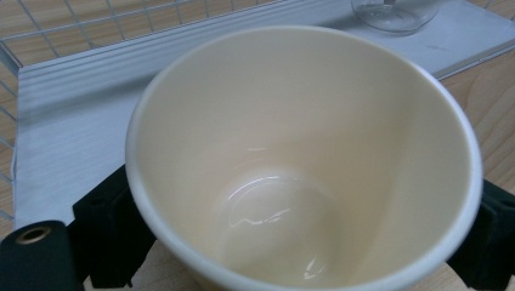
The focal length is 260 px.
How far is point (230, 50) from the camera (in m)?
0.090
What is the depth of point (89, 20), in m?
0.266
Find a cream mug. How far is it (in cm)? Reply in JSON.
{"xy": [305, 172], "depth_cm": 12.9}
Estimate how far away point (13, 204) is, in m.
0.131
